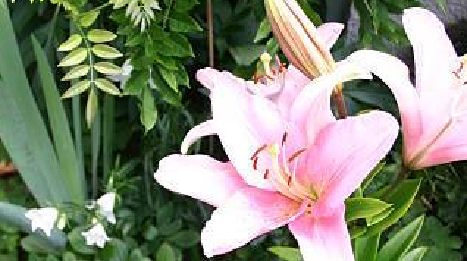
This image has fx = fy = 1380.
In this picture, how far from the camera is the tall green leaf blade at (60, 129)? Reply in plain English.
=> It's roughly 1.6 m from the lens.
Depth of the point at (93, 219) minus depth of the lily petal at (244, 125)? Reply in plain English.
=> It's 0.5 m deeper.
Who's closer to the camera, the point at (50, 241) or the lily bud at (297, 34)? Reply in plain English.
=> The lily bud at (297, 34) is in front.
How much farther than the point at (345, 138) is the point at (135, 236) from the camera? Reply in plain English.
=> The point at (135, 236) sits 0.7 m further back.
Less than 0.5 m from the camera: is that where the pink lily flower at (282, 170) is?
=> no
